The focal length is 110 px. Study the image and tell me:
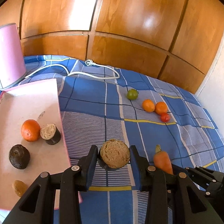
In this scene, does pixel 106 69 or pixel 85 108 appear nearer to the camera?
pixel 85 108

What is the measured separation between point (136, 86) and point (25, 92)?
0.370m

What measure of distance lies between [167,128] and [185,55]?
1.555ft

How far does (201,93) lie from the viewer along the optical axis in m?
0.552

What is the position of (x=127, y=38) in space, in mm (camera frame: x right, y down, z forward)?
(68, -327, 383)

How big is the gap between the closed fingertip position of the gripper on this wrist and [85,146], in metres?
0.069

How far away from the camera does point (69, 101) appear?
0.251 meters

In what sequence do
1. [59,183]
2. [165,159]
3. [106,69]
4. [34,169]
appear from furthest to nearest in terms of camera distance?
[106,69]
[165,159]
[34,169]
[59,183]

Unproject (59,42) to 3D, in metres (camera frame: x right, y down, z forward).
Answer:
(-0.232, -0.318, 0.356)

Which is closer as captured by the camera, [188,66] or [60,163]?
[60,163]

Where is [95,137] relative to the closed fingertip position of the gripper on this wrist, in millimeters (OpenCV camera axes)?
(-32, 4, 66)

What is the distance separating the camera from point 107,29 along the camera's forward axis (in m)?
0.347

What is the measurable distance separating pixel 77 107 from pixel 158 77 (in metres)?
0.480

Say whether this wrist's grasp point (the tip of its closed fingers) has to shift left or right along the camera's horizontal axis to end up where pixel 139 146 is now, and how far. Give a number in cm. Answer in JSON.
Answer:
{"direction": "right", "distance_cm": 5.4}

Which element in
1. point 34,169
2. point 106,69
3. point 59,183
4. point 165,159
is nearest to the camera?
point 59,183

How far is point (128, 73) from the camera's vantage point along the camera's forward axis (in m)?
0.445

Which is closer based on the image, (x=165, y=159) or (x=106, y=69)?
(x=165, y=159)

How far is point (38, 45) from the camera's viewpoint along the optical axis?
338mm

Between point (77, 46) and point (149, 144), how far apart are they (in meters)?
0.464

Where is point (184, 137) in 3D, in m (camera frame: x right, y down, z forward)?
(0.206, 0.069, 0.241)

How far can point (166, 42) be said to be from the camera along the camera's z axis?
0.385m

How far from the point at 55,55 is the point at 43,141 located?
415 millimetres

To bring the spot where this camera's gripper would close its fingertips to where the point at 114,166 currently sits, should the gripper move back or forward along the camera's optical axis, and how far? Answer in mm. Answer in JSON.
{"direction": "back", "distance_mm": 30}

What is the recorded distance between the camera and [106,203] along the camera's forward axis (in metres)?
0.109

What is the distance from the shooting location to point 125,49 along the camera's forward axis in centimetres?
42.0

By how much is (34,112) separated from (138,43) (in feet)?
1.566

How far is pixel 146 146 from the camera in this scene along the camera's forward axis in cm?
20.2
